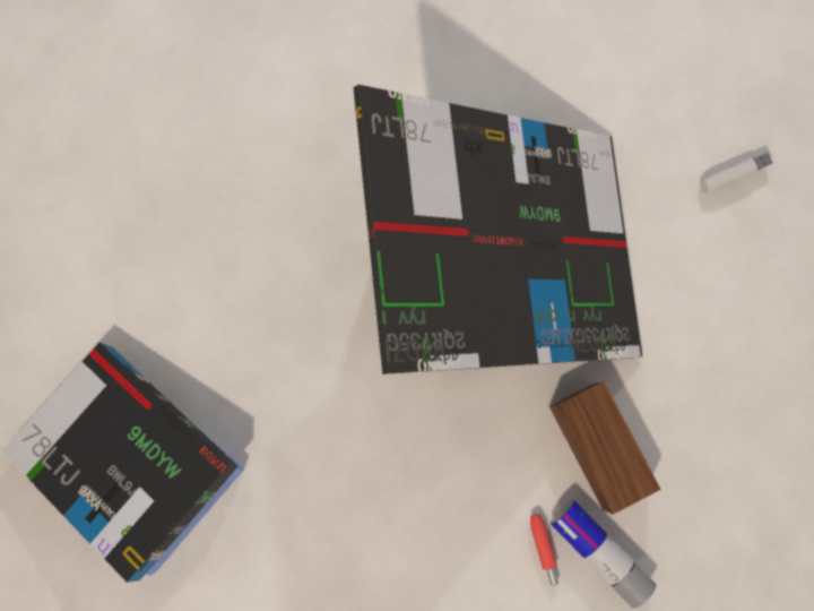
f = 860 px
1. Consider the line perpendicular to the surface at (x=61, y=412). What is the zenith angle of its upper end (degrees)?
11°.
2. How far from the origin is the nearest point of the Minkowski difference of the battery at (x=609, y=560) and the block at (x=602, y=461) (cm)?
1 cm.
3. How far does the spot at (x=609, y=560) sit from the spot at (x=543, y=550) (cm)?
4 cm.
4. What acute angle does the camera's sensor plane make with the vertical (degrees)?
83°.
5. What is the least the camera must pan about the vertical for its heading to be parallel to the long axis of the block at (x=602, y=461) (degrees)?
25°.
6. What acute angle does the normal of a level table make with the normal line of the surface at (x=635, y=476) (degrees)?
0°.
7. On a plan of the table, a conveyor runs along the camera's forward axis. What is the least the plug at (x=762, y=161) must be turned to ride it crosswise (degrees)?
24°.
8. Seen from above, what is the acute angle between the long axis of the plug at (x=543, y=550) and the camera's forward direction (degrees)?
14°.
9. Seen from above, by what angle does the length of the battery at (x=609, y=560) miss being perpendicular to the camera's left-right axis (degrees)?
43°.
